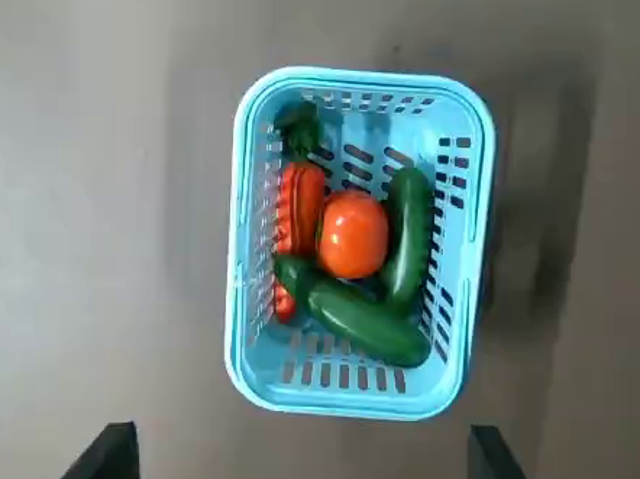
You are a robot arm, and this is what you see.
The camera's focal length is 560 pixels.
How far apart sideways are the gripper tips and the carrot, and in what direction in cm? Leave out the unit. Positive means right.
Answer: -3.4
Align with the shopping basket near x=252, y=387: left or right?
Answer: left
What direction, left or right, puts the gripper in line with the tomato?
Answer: right
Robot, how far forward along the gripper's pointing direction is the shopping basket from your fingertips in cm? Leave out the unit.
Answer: 29.8
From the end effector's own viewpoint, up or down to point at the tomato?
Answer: up
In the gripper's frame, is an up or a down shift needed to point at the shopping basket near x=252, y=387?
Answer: down
